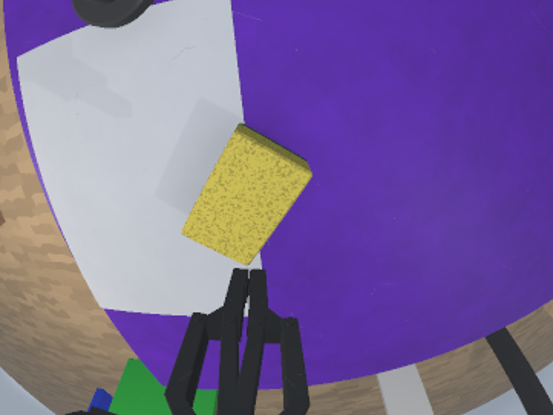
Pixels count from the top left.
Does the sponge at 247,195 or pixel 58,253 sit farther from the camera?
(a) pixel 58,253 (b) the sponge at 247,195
a
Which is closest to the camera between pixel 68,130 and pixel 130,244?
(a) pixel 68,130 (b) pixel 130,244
a
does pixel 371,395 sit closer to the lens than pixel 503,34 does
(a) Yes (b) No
b
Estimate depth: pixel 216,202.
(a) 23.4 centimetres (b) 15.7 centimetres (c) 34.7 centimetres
a
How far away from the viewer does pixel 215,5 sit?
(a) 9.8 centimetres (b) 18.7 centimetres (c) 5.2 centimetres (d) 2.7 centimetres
b
